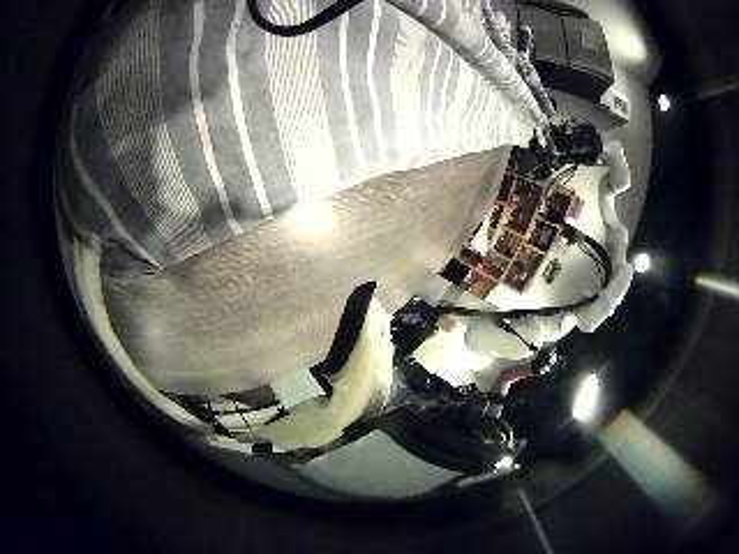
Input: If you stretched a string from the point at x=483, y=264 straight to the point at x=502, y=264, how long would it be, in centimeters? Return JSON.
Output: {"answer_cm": 28.9}
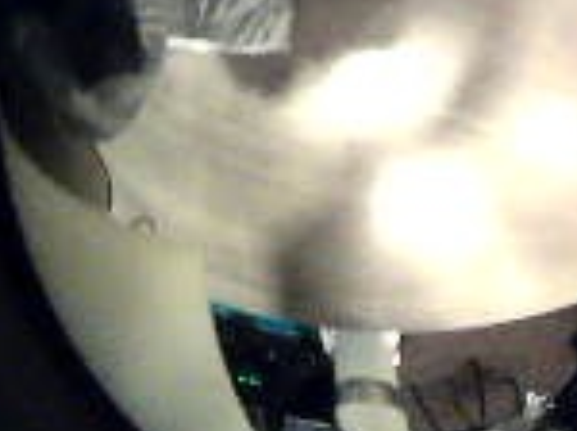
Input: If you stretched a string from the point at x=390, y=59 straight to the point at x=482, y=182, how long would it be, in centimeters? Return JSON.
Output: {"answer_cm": 16.5}
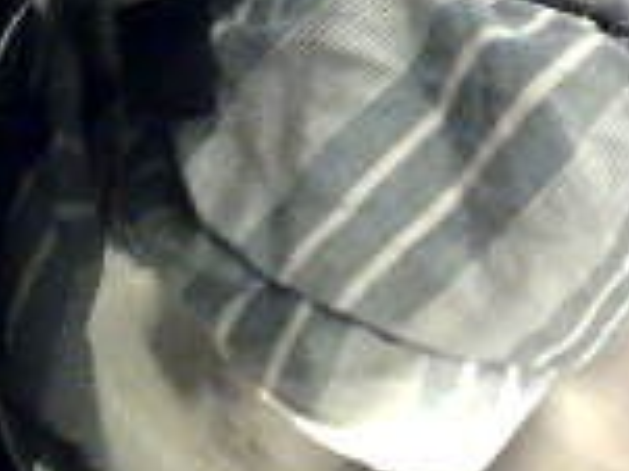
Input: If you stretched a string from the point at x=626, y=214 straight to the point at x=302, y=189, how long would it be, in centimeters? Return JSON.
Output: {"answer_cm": 6.7}
